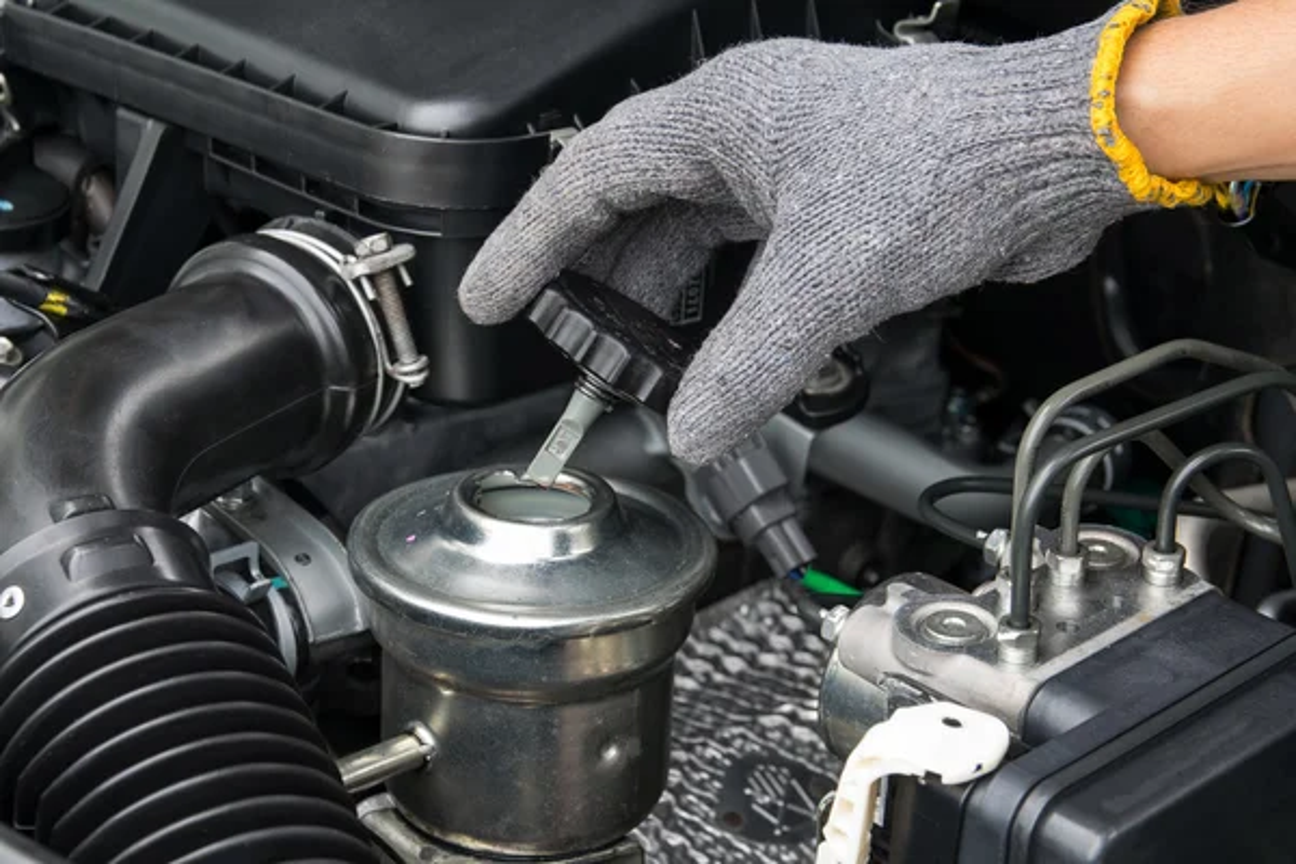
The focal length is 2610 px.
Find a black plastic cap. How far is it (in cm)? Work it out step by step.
Location: (612, 340)
Edge pixels: (541, 292), (679, 385)
Apparent size = sqrt((679 - 541)^2 + (385 - 292)^2) = 166 px
Real size ≈ 4.6 cm
Distance = focal length * real size / apparent size = 2610 * 4.6 / 166 = 72.3 cm
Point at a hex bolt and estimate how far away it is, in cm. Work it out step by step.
Location: (394, 309)
Edge pixels: (372, 236), (411, 376)
Apparent size = sqrt((411 - 372)^2 + (376 - 236)^2) = 145 px
Real size ≈ 4.4 cm
Distance = focal length * real size / apparent size = 2610 * 4.4 / 145 = 79.2 cm
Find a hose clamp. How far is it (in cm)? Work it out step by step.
Location: (366, 312)
Edge pixels: (307, 234), (398, 405)
Apparent size = sqrt((398 - 307)^2 + (405 - 234)^2) = 194 px
Real size ≈ 5.8 cm
Distance = focal length * real size / apparent size = 2610 * 5.8 / 194 = 78.0 cm
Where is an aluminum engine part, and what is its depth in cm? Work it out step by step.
Location: (975, 644)
Edge pixels: (824, 692), (1195, 575)
Apparent size = sqrt((1195 - 824)^2 + (692 - 575)^2) = 389 px
Real size ≈ 9.9 cm
Distance = focal length * real size / apparent size = 2610 * 9.9 / 389 = 66.4 cm
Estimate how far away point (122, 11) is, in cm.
87.1
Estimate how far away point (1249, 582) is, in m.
0.827
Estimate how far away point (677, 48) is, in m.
0.820
